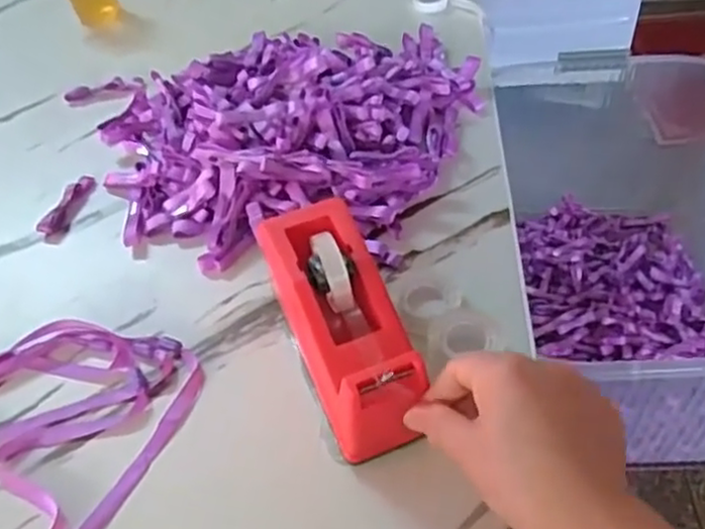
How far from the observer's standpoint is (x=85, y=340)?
46.4 cm

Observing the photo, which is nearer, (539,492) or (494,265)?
(539,492)

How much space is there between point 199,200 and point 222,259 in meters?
0.055

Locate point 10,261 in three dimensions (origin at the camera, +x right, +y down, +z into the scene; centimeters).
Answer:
(-25.9, -0.1, 53.5)

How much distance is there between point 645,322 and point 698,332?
2.63 inches

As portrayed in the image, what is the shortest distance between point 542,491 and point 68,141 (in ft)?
1.690

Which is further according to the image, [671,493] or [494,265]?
[671,493]

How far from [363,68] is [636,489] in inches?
34.19

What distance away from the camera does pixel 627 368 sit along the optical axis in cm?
59.3

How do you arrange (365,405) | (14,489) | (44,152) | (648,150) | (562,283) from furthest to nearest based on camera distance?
(648,150) > (562,283) > (44,152) > (14,489) > (365,405)

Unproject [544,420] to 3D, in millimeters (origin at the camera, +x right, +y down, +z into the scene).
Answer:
(84, 68, 294)

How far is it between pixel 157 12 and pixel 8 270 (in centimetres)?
38.2

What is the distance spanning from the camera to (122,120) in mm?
623

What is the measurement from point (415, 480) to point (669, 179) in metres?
1.578

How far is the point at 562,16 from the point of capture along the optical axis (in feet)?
5.323

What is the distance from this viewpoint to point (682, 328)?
2.755 ft

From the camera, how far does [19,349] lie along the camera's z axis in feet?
1.500

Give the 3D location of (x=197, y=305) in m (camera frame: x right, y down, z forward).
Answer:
(-0.108, 0.029, 0.484)

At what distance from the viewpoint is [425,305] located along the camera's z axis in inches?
18.21

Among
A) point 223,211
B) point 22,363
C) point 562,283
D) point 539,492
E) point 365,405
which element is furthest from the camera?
point 562,283

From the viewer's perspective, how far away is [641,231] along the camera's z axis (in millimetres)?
1003

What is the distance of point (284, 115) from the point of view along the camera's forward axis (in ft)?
1.777

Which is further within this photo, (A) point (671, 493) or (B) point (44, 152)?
(A) point (671, 493)
